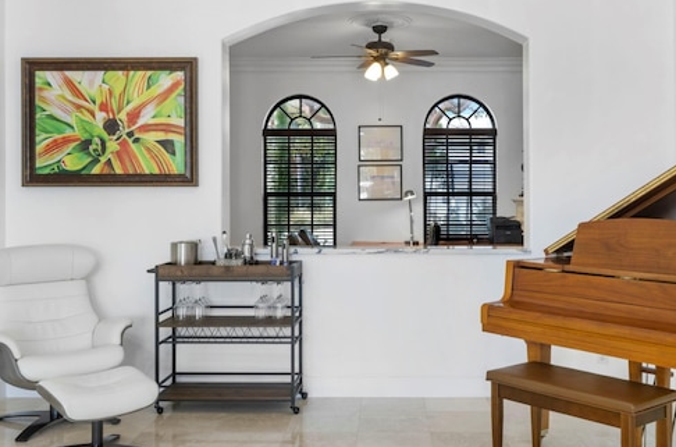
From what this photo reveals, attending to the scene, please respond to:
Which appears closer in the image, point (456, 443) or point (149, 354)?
point (456, 443)

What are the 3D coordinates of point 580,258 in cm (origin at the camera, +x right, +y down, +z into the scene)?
(106, 15, 306)

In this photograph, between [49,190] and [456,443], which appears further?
[49,190]

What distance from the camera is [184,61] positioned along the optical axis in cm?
460

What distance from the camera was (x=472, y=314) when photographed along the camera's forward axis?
4.63 m

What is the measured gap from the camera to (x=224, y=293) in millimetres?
4738

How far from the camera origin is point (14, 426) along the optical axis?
4.15 m

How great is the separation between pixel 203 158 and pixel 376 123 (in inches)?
180

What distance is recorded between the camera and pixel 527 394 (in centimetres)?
303

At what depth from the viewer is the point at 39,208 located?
4730 mm

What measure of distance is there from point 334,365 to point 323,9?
2.34 m

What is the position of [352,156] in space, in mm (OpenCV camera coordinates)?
(188, -848, 9003)

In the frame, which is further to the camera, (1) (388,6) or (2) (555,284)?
(1) (388,6)

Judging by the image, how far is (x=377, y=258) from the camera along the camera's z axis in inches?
184

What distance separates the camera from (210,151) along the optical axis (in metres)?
4.66

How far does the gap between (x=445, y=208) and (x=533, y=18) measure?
4.65 metres

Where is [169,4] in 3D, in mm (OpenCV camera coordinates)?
(-1097, -1421, 4646)

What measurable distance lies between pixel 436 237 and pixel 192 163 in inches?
181

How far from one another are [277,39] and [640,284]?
5.76m

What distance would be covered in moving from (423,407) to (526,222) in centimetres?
137

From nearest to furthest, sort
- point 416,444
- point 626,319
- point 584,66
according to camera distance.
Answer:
point 626,319, point 416,444, point 584,66

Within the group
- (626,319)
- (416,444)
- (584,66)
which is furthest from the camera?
(584,66)

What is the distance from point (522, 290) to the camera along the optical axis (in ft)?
10.7
